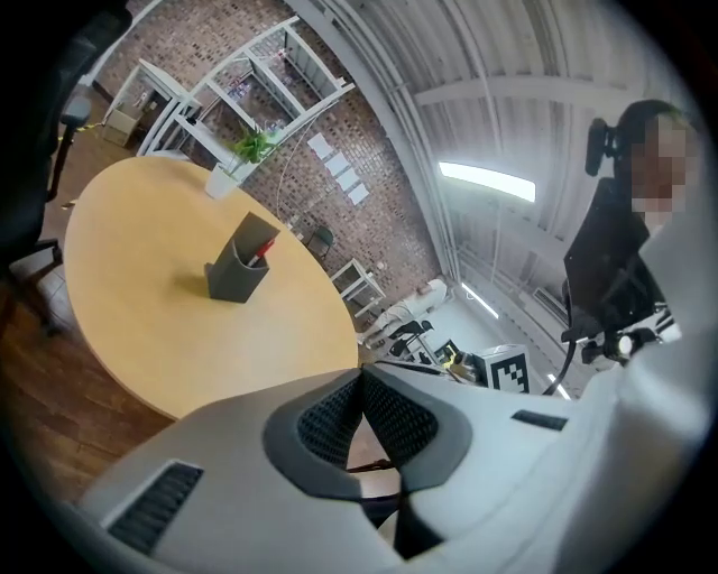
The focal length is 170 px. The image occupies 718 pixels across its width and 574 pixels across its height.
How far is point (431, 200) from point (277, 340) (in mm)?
3149

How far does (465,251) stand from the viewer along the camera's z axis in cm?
326.2

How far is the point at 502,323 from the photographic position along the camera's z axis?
3355 millimetres

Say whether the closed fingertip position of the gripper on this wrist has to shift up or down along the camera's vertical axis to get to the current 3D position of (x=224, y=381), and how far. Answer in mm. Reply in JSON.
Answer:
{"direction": "down", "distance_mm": 78}

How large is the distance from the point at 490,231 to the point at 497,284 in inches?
45.21

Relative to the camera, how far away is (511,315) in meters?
2.870

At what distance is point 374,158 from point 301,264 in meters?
2.204

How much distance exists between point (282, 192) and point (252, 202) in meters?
1.524

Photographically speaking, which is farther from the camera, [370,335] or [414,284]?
[414,284]

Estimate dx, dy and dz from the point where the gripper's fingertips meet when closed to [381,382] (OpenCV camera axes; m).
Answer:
(0.004, -0.001, -0.026)

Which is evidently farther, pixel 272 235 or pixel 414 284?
pixel 414 284

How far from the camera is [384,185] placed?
7.811 ft

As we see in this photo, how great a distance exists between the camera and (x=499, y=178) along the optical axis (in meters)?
1.069

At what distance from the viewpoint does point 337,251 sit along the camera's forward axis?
2825mm

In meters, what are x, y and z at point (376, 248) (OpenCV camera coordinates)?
(0.311, -0.690, 3.093)

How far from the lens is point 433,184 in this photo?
2242 mm

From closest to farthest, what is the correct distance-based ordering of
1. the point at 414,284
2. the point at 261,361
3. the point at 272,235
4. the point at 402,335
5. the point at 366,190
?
the point at 261,361 < the point at 272,235 < the point at 366,190 < the point at 402,335 < the point at 414,284

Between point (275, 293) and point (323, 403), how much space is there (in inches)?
16.27

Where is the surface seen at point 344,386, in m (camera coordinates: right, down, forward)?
(-0.008, 0.056, 0.085)

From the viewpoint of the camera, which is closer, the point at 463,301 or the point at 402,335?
the point at 402,335

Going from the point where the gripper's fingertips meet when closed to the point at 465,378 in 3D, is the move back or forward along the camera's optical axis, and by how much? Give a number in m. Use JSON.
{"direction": "forward", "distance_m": 0.068}

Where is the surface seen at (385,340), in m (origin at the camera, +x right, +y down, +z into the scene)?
(0.509, 1.091, 3.242)

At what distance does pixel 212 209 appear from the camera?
0.386 meters

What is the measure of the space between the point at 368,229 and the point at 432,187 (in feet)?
4.010

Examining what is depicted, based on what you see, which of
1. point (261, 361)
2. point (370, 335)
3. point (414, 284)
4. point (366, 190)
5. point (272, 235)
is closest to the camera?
point (261, 361)

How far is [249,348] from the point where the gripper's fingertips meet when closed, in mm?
246

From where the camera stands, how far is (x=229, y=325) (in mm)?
243
